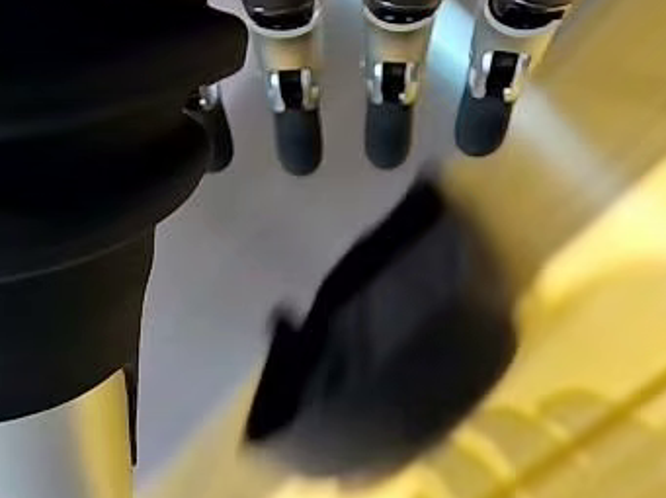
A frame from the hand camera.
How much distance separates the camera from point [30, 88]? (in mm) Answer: Roughly 48 mm.
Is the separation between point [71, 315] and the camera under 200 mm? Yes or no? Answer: Yes.
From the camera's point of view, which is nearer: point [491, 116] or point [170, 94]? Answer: Point [170, 94].
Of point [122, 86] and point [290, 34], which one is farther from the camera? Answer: Point [290, 34].
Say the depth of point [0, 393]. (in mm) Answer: Roughly 67 mm.
